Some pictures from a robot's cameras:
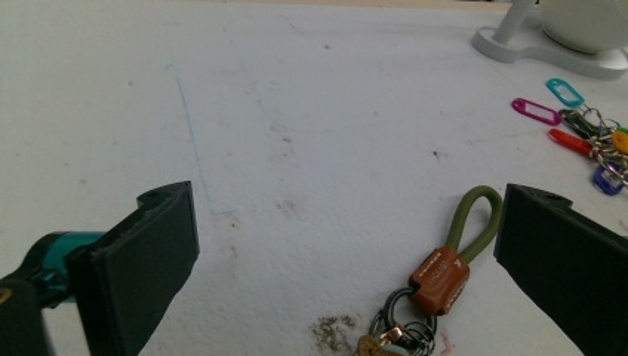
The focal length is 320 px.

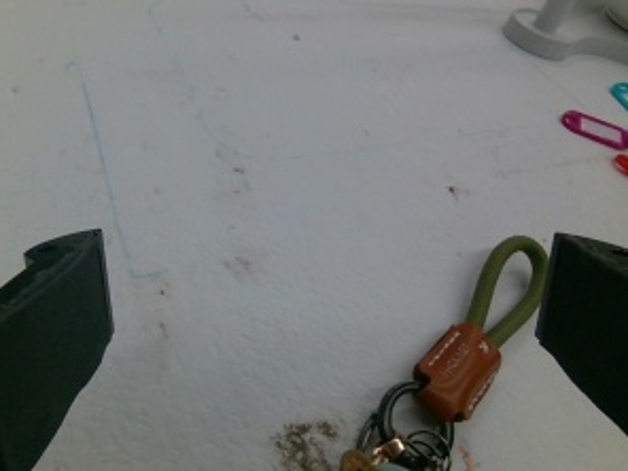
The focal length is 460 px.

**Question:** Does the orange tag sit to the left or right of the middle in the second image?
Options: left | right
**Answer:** right

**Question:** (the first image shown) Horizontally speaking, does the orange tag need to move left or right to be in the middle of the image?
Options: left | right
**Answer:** left

